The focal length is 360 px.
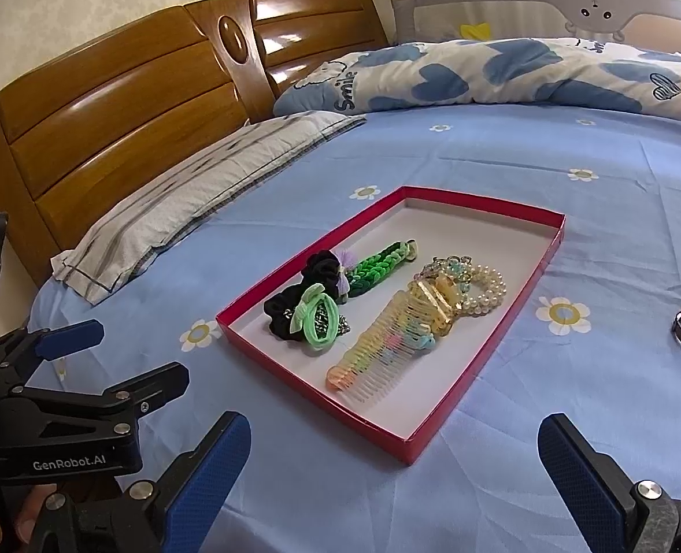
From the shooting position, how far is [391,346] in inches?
9.74

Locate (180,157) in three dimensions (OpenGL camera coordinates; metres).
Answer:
(-0.476, 0.355, -0.936)

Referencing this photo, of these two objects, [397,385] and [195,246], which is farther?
[195,246]

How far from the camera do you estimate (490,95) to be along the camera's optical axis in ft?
2.542

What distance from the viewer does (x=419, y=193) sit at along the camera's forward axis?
17.05 inches

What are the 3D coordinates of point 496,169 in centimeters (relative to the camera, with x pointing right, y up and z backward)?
(22.3, 16.3, -47.3)

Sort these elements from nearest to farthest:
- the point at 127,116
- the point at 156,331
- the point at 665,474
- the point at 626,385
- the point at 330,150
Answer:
the point at 665,474
the point at 626,385
the point at 156,331
the point at 330,150
the point at 127,116

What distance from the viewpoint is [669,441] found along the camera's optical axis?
125mm

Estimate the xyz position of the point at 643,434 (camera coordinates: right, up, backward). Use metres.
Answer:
(0.178, -0.091, -0.139)

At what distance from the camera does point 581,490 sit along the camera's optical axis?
0.062 m

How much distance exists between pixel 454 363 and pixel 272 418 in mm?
132

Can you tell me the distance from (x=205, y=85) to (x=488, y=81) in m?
0.819

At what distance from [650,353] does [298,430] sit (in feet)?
0.844

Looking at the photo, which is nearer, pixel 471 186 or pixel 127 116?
pixel 471 186

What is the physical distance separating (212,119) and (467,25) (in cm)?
121.5

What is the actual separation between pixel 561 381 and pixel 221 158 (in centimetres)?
73.7

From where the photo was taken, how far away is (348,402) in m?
0.228

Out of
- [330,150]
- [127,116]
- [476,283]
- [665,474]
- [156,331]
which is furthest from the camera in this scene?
[127,116]

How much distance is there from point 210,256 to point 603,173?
0.576 meters

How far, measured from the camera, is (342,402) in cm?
23.0

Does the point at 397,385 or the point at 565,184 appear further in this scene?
the point at 565,184

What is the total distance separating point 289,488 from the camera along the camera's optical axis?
184mm

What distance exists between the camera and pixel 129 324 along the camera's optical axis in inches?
15.55
